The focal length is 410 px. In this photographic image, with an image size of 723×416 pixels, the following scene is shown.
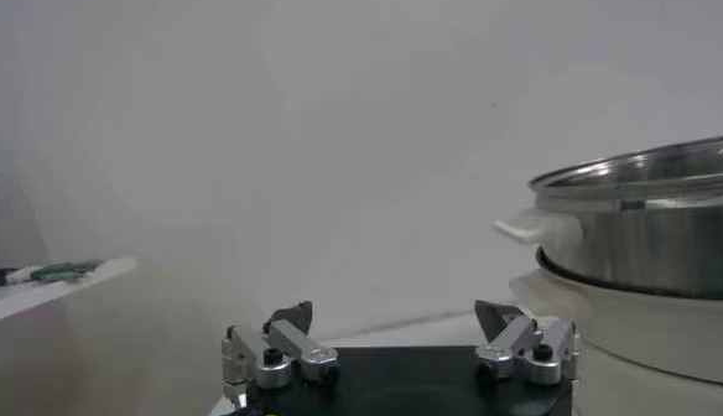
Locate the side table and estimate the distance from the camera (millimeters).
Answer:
[47,290], 451 millimeters

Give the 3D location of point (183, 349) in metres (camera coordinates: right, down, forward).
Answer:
(-0.310, 0.248, 0.713)

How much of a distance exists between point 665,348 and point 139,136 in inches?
28.44

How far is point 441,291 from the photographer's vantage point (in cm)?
67.2

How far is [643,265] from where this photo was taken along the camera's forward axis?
25.7 cm

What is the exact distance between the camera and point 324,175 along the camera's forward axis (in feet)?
2.162

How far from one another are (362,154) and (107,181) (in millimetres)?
424

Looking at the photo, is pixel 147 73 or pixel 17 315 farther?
pixel 17 315

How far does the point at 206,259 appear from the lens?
0.688 metres

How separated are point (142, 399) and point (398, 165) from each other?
0.614 meters

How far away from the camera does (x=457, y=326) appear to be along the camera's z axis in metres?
0.628

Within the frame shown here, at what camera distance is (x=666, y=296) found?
9.65 inches

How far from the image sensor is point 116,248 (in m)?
0.695

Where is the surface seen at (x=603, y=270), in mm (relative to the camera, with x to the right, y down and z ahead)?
(173, 44, 285)

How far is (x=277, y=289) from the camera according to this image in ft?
2.258

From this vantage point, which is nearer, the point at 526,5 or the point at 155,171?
the point at 526,5

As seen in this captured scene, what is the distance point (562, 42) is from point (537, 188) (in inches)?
15.24
